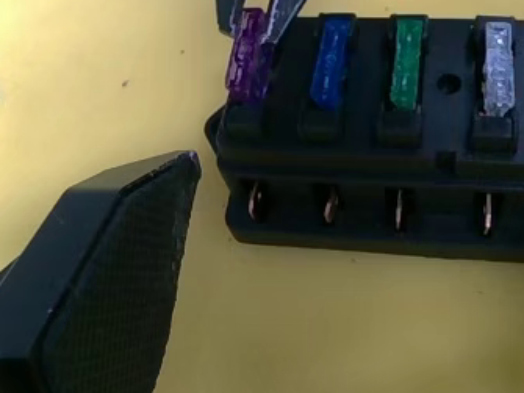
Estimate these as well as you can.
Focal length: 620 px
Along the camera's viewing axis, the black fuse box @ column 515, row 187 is 11.4 centimeters out.
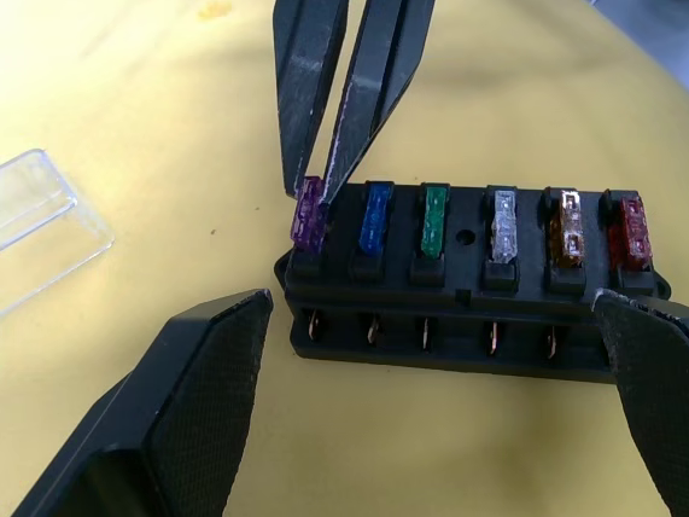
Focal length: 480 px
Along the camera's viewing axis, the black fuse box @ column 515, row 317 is 11.4 centimeters out.
